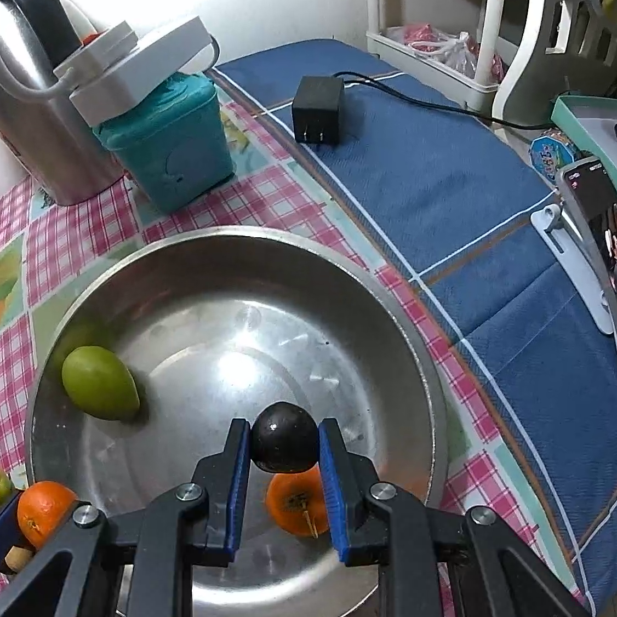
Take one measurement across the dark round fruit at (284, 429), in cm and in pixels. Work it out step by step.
Real size: about 2.6 cm
Edge pixels: (284, 401), (284, 473)
Apparent size = 473 - 401 = 72 px
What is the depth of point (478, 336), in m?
0.177
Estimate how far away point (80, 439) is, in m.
0.183
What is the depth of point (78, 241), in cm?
24.5
